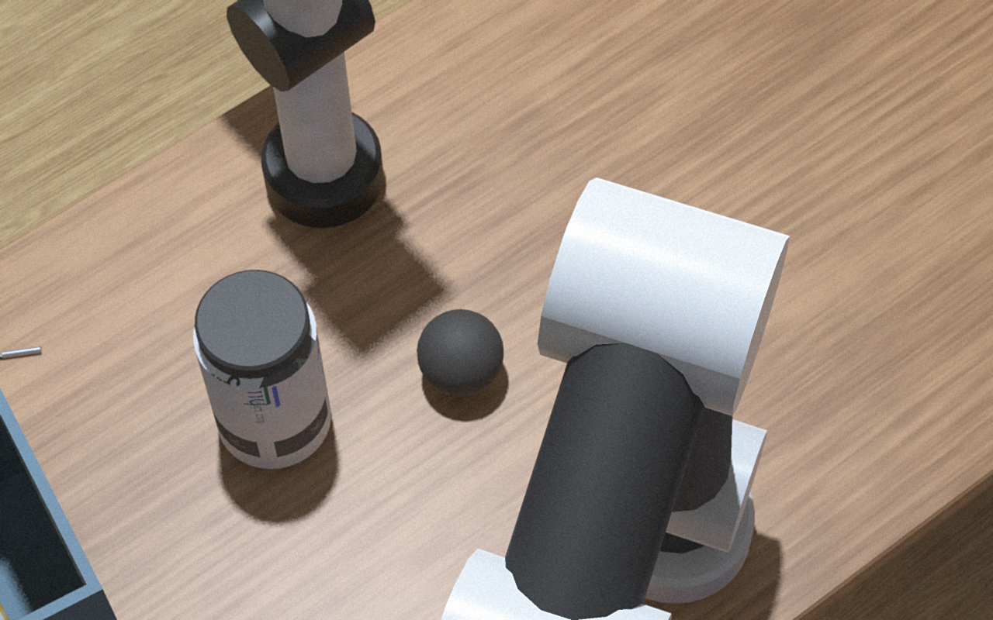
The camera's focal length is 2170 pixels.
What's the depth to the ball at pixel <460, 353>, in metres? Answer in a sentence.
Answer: It's about 1.38 m away.
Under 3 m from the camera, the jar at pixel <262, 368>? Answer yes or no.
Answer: yes
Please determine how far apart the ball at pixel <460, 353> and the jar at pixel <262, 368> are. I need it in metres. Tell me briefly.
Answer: Close to 0.15 m.
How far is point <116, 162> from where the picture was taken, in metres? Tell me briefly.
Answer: About 2.36 m.
